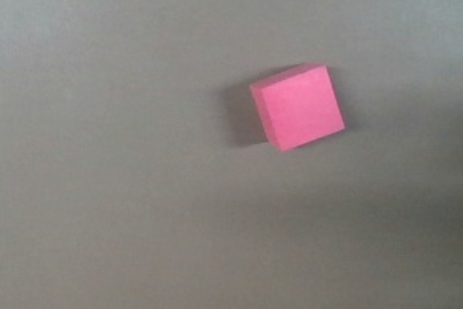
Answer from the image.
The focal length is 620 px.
open gripper how much for the pink cube?
A: 27 mm B: 99 mm C: 42 mm D: 64 mm
Answer: D
